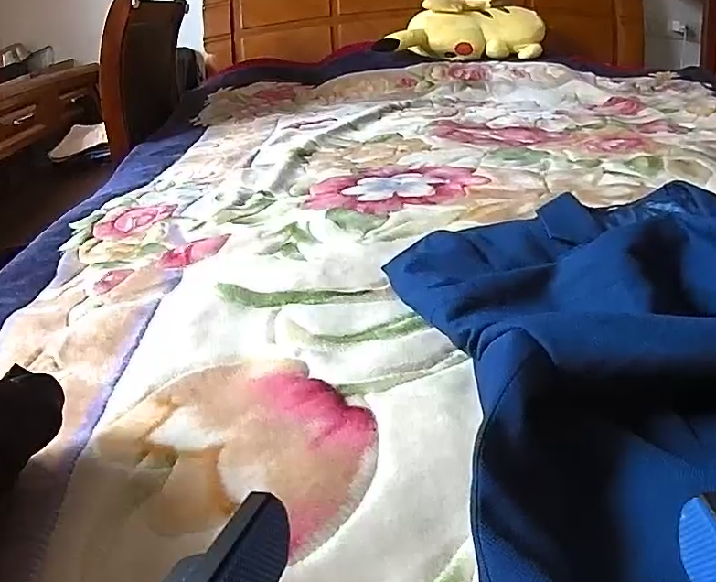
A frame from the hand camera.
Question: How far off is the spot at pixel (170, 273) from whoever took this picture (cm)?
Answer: 48.6cm.

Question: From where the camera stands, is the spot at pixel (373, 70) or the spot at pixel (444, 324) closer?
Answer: The spot at pixel (444, 324).

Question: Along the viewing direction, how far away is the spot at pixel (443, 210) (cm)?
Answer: 54.3cm.

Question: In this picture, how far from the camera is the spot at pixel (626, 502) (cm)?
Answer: 18.9cm.

